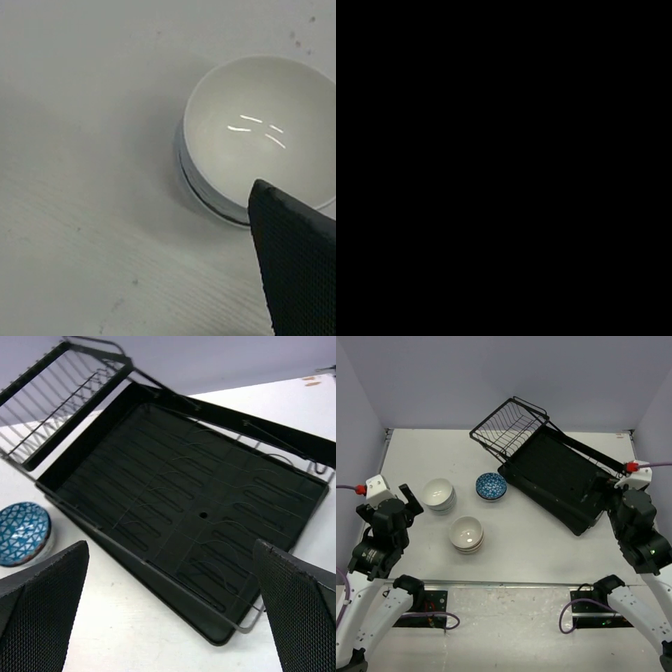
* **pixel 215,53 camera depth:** 454 millimetres
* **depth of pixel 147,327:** 369 millimetres
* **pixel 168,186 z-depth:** 405 millimetres
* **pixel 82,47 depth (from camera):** 427 millimetres
